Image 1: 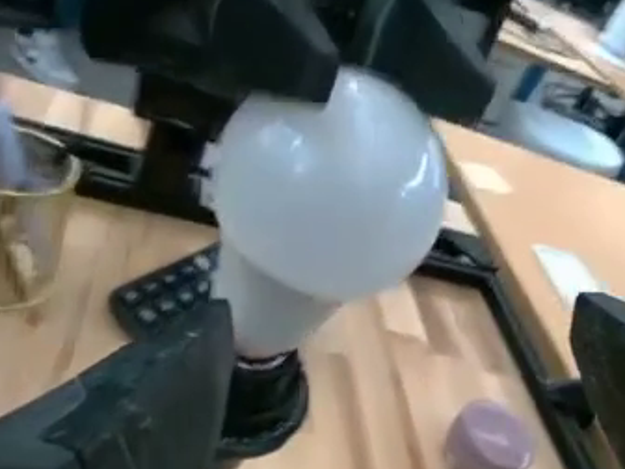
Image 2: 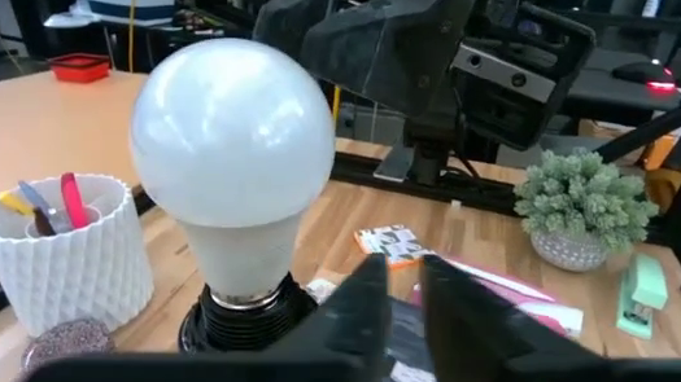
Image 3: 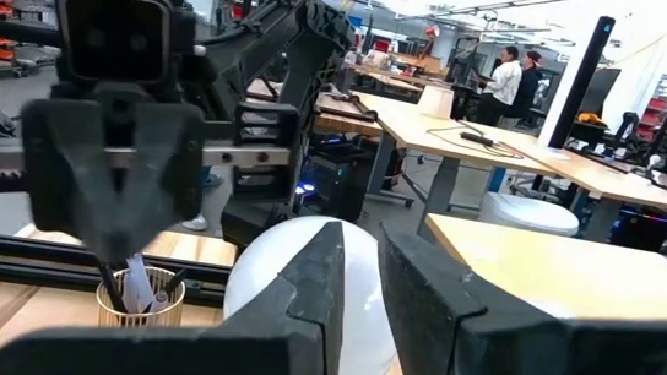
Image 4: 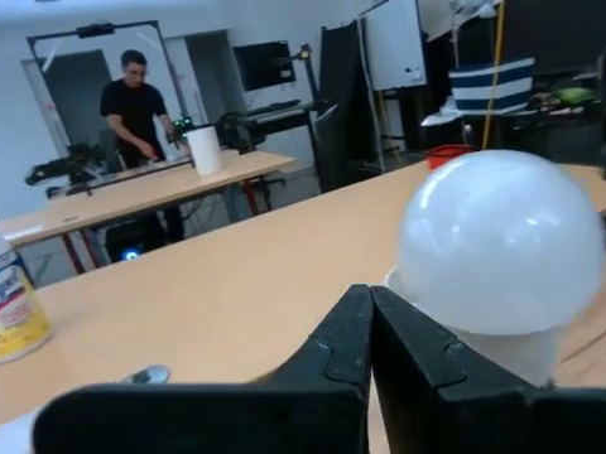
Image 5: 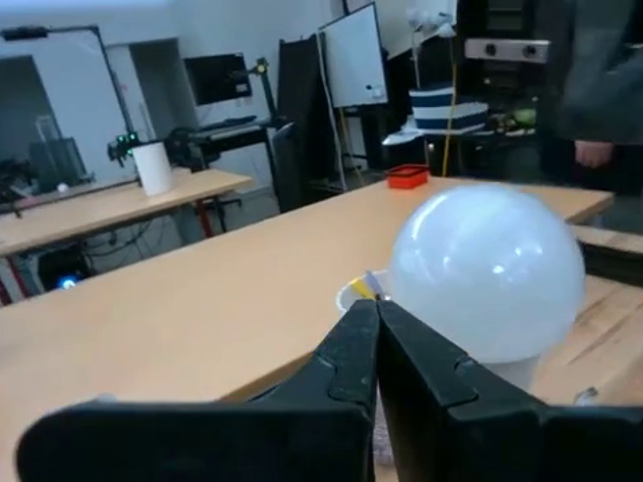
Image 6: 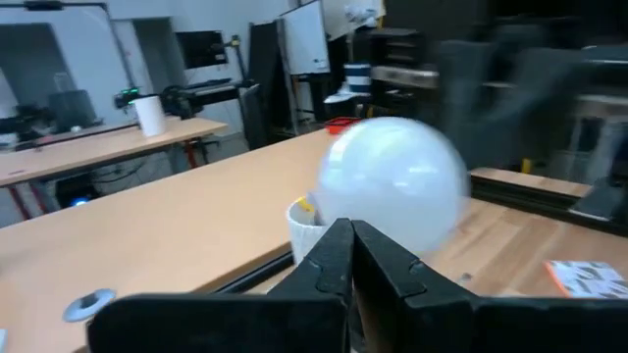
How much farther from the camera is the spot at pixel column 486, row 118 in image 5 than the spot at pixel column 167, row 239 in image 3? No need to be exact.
1520mm.
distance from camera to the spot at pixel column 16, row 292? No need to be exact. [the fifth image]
2377mm.
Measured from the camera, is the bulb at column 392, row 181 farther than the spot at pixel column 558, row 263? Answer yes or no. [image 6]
No.
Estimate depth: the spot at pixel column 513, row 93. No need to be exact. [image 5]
229mm.
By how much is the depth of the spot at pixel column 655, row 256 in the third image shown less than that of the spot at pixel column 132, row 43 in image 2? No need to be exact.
891mm.
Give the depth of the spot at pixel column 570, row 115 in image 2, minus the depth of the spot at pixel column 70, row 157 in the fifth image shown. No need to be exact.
-2137mm.
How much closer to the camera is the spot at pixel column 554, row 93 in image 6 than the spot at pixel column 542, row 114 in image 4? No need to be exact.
1689mm.
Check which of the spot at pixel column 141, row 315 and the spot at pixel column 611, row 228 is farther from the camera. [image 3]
The spot at pixel column 611, row 228.
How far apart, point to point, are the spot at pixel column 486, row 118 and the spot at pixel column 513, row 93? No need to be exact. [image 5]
2137mm.
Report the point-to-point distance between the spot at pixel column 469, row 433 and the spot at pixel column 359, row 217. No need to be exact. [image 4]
987mm.
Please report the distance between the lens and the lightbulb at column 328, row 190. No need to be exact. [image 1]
128mm.
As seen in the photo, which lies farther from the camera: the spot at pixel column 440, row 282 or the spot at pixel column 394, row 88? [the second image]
The spot at pixel column 394, row 88.
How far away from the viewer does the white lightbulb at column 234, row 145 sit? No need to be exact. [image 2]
115mm.
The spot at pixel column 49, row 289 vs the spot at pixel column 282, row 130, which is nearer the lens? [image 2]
The spot at pixel column 282, row 130.
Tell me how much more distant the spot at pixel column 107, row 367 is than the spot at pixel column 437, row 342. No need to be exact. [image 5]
597mm.
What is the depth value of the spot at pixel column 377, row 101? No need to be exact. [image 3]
2783mm.
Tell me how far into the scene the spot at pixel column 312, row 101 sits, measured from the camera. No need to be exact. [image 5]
3627mm.
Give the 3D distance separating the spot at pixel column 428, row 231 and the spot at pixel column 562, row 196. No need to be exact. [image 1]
976mm.
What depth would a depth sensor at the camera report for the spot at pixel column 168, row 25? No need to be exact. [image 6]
3662mm.
